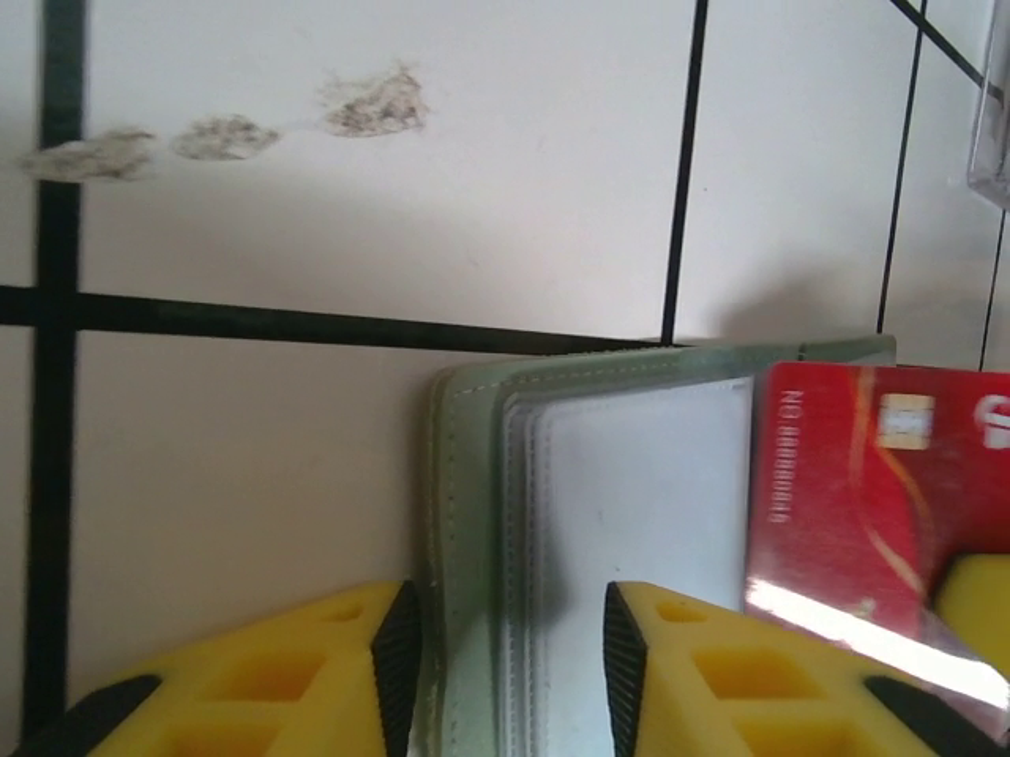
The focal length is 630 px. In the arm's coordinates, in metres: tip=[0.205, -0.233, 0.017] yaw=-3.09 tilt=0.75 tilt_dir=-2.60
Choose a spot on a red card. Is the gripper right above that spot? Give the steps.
Red card: pixel (876, 489)
Spot straight below the gripper: (506, 606)
Offset right in the image ≈ 0.075 m
Offset up in the image ≈ 0.008 m
Image right, in the arm's axes = (cos(yaw), sin(yaw)) = (cos(-3.09), sin(-3.09)) = (-0.999, -0.052)
Image up, in the arm's axes = (-sin(yaw), cos(yaw)) = (0.052, -0.999)
Move = offset right × image right + offset up × image up = 0.075 × (-0.999, -0.052) + 0.008 × (0.052, -0.999) = (-0.075, -0.012) m
Goal = tip + move = (0.205, -0.233) + (-0.075, -0.012) = (0.130, -0.245) m
Distance to move = √((-0.075)² + (-0.012)²) = 0.076 m
Lined up (within 0.02 m)? 0.076 ≥ 0.02, so no
